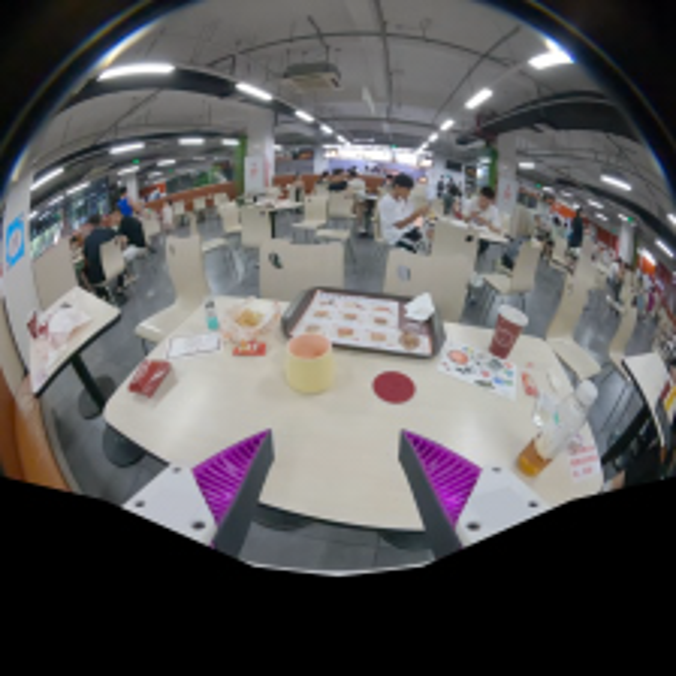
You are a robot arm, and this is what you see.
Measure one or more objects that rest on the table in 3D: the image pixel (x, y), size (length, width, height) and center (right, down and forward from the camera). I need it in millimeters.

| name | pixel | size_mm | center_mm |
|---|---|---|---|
| yellow cup | [309, 369] | [94, 93, 90] | [-55, 55, 521] |

